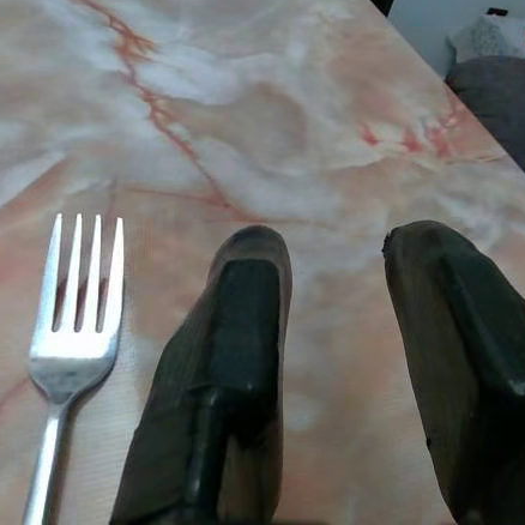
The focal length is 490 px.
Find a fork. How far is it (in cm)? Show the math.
Position in the image: (71, 347)
Opposite edges: (29, 363), (106, 377)
Apparent size = √((106 - 29)² + (377 - 363)²) = 78 px
True size ≈ 2.2 cm
Depth = focal length · true size / apparent size = 490 · 2.2 / 78 = 13.8 cm
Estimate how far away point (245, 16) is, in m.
0.32
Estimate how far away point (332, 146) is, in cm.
23.6
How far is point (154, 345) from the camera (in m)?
0.14
